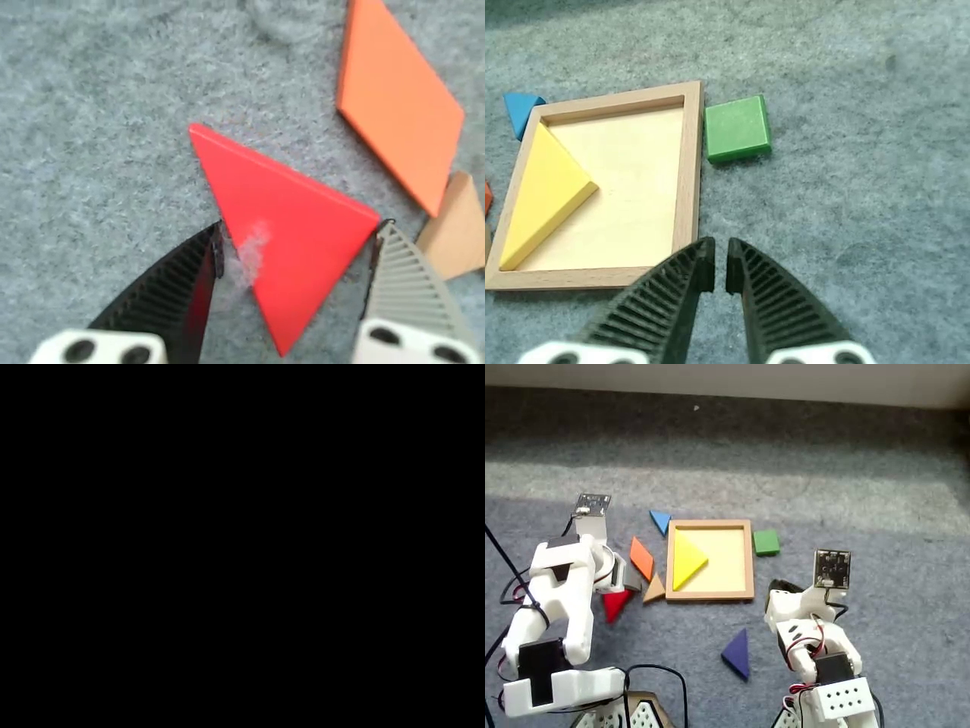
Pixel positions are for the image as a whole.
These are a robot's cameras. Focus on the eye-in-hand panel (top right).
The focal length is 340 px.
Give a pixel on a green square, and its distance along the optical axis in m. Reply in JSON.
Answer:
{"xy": [736, 128], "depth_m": 0.187}

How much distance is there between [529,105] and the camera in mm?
233

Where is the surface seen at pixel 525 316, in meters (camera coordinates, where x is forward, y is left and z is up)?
(0.181, 0.111, -0.071)

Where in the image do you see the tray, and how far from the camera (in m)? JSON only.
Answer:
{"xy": [691, 175], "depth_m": 0.182}

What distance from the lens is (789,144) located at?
186mm

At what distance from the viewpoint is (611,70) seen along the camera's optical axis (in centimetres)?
24.3

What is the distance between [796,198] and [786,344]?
9.9 centimetres

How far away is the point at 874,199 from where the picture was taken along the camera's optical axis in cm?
16.3

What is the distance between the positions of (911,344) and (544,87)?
27.5 centimetres

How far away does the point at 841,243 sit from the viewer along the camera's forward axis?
0.158 metres

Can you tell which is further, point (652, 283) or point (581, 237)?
point (581, 237)

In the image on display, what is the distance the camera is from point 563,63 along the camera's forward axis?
0.844 ft

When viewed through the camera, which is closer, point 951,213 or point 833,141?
point 951,213

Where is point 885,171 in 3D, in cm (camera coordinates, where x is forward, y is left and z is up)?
(16.7, -7.3, 0.5)

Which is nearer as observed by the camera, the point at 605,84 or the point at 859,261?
the point at 859,261

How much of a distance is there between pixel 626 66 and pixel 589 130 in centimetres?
5.4

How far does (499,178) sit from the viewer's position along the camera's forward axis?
22.5 centimetres

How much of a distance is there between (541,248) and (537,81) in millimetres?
134

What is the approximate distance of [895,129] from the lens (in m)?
0.176
